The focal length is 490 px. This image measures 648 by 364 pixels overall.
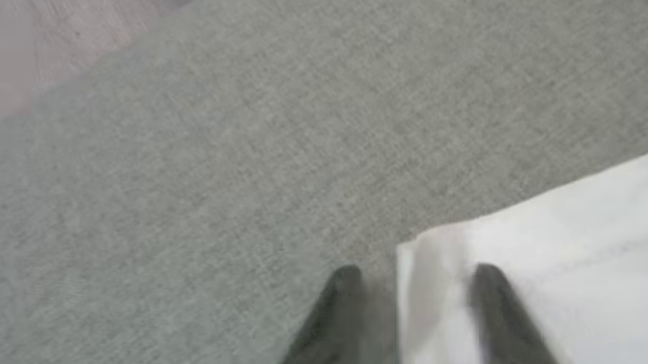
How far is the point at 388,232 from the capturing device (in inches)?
4.15

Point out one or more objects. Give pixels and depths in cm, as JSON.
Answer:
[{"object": "cushion", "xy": [415, 276], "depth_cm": 10.2}]

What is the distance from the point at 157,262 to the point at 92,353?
24mm

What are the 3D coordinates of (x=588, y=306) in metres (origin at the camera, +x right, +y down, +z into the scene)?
(0.054, 0.025, 0.091)

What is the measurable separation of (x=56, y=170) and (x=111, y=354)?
0.061m

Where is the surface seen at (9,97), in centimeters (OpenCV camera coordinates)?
(-38.6, -10.2, 69.0)

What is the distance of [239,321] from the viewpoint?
106 mm

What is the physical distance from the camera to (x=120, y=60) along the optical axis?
0.171 meters

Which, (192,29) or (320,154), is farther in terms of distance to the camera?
(192,29)

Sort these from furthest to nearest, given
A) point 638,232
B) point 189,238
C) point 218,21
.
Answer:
point 218,21
point 189,238
point 638,232

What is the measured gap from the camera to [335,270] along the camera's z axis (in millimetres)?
105

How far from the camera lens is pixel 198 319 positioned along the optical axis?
0.109 m

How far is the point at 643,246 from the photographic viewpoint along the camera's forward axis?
3.65 inches

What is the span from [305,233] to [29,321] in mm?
68

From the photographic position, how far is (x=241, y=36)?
155mm

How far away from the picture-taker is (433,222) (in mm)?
104

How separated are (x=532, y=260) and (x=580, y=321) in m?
0.016

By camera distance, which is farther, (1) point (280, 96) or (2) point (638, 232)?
(1) point (280, 96)
